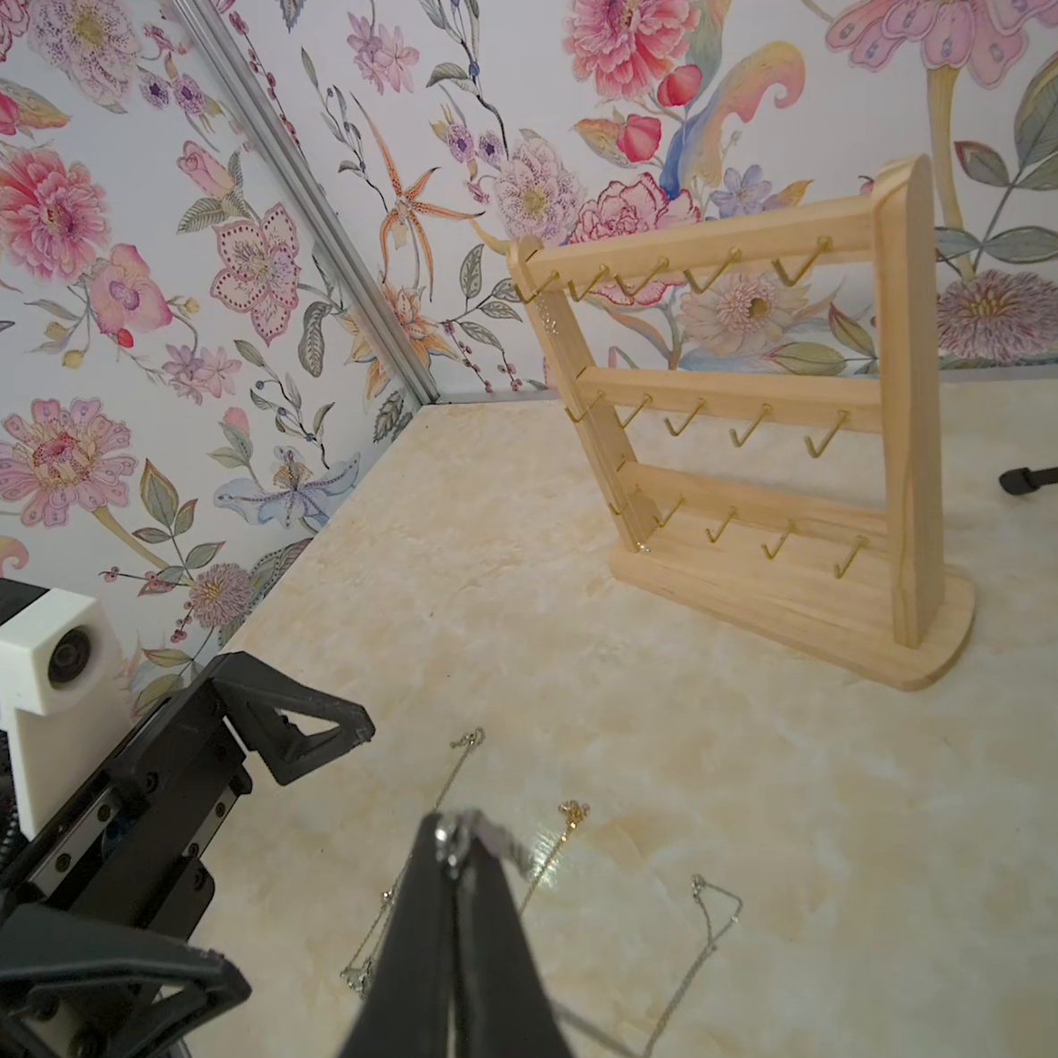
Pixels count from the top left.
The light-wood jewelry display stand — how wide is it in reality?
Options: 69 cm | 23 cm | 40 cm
23 cm
